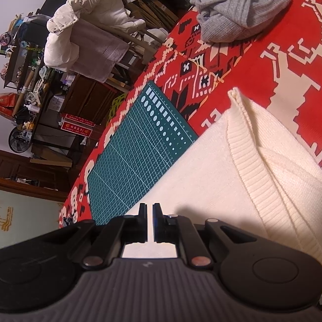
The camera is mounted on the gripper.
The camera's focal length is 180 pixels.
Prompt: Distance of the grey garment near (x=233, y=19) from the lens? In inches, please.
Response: 6.3 in

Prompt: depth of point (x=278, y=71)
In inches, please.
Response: 6.1 in

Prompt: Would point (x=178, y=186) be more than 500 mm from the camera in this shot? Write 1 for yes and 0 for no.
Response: 0

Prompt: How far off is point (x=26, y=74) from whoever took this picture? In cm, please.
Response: 153.1 cm

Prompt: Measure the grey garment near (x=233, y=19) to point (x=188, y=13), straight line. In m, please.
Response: 0.219 m

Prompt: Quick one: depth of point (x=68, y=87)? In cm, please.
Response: 169.0 cm

